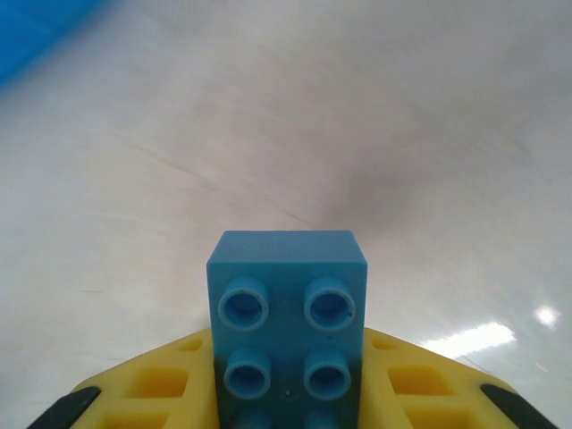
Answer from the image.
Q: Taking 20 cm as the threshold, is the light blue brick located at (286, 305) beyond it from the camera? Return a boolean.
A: False
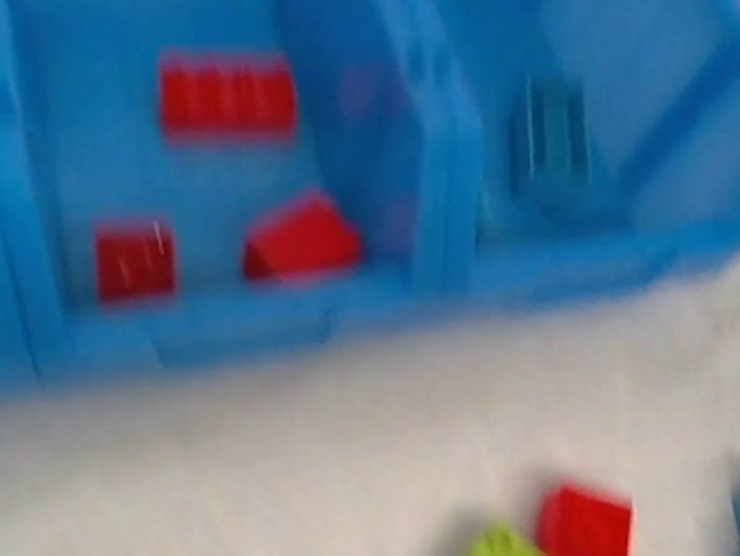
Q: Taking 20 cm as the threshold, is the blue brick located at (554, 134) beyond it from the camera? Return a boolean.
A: True
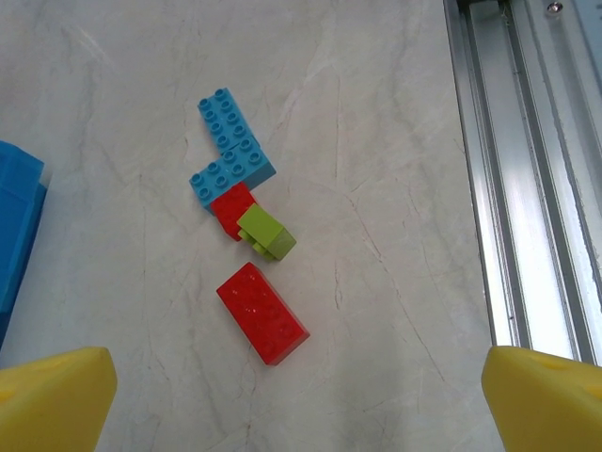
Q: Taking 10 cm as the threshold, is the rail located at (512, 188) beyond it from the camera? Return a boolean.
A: True
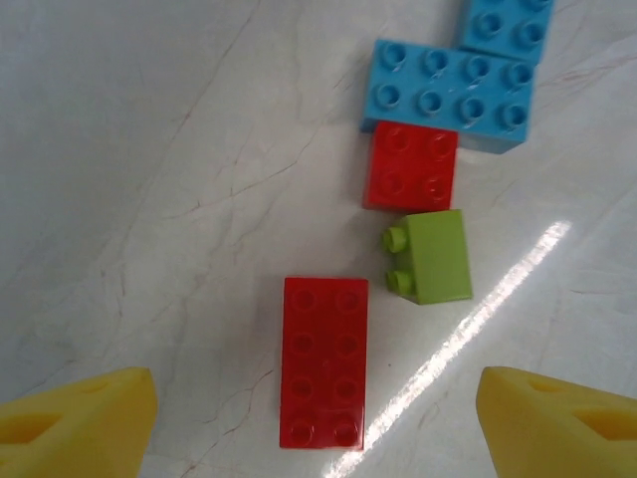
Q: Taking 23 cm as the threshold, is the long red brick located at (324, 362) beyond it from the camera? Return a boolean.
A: False
